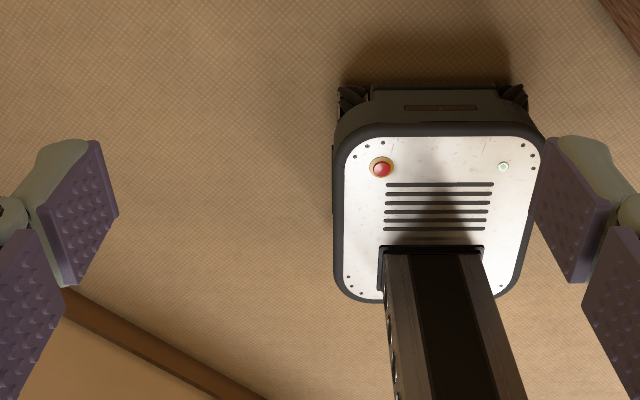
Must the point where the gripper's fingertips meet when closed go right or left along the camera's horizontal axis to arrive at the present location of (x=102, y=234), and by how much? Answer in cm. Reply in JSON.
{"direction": "left", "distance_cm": 5.4}

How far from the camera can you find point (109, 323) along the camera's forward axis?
163.3 cm

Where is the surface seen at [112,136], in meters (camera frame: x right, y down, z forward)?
(-0.490, -0.150, 1.312)

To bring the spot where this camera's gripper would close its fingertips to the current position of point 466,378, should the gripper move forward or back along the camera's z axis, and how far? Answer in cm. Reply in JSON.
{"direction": "forward", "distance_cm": 77.3}

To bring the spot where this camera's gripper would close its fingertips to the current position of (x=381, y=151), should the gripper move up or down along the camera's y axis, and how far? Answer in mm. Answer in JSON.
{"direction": "up", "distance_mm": 84}

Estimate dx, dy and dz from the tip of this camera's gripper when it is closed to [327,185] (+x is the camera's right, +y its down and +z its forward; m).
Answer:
(0.018, -0.030, 1.248)

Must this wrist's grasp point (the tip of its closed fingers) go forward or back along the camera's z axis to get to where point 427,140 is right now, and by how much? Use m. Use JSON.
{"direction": "forward", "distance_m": 0.887}

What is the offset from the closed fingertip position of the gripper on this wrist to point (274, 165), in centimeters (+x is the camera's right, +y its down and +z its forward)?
(-11.1, -7.8, 121.5)

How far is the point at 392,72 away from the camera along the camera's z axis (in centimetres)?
121.1

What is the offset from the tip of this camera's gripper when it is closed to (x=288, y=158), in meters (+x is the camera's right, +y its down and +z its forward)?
(-0.077, -0.094, 1.203)

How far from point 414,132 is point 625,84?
55.4 centimetres

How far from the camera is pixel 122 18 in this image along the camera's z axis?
1149 mm

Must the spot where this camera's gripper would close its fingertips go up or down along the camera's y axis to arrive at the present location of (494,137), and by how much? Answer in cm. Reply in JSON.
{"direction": "up", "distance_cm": 10.8}

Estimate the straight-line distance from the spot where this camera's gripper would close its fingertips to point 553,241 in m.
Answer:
0.057

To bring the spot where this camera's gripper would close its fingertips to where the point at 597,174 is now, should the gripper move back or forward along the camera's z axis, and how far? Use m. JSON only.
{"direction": "back", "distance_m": 0.023}

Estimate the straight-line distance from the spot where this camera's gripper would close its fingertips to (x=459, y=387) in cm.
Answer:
85.1

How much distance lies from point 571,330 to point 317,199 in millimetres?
911

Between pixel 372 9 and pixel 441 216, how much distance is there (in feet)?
1.458

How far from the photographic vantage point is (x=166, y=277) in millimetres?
1579

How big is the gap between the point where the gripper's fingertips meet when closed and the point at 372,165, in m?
0.924
